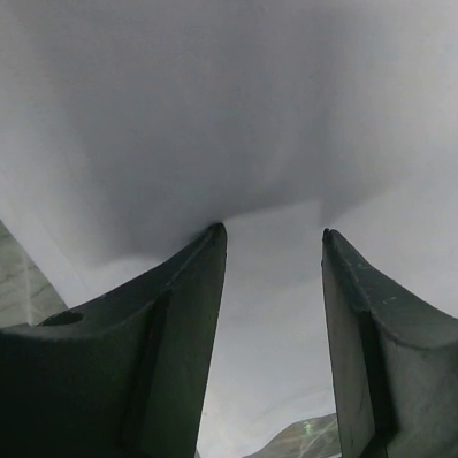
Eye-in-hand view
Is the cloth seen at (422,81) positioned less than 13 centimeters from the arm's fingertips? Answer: Yes
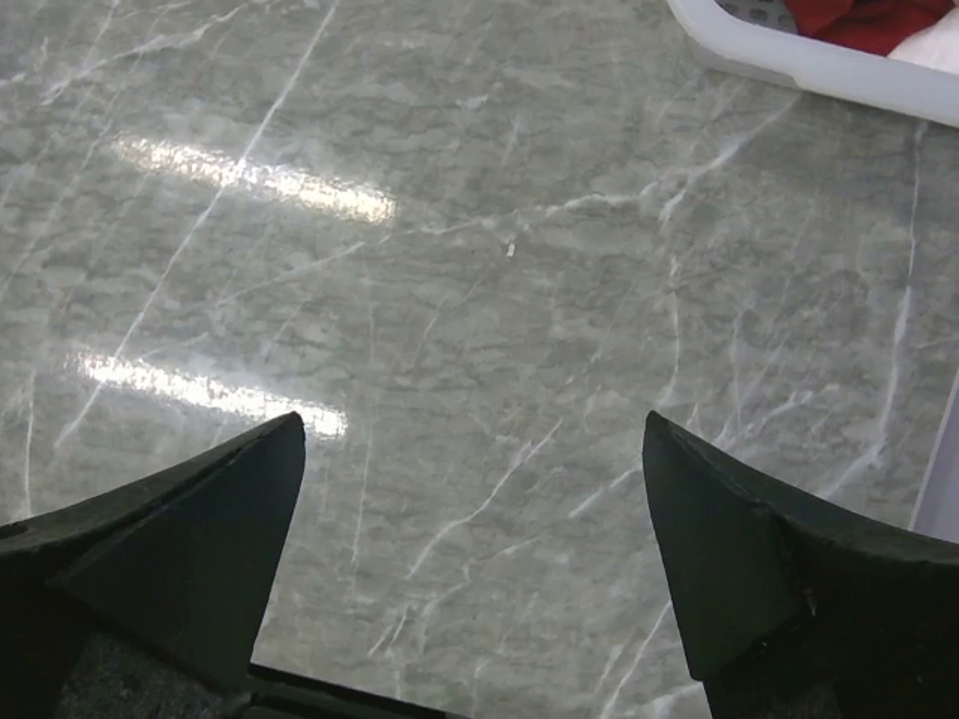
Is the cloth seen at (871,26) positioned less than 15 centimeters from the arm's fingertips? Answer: No
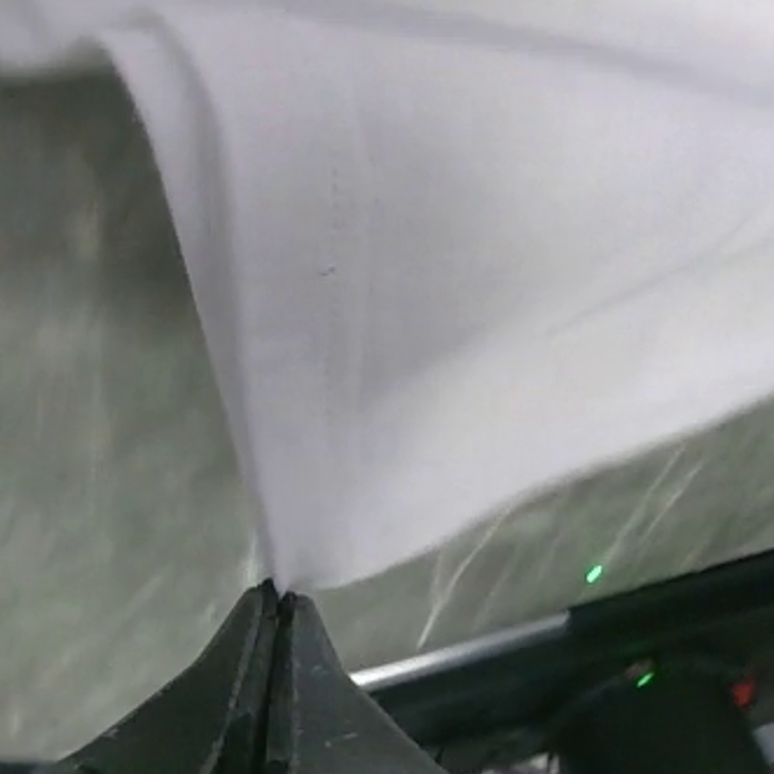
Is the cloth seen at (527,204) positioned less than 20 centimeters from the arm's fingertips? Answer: Yes
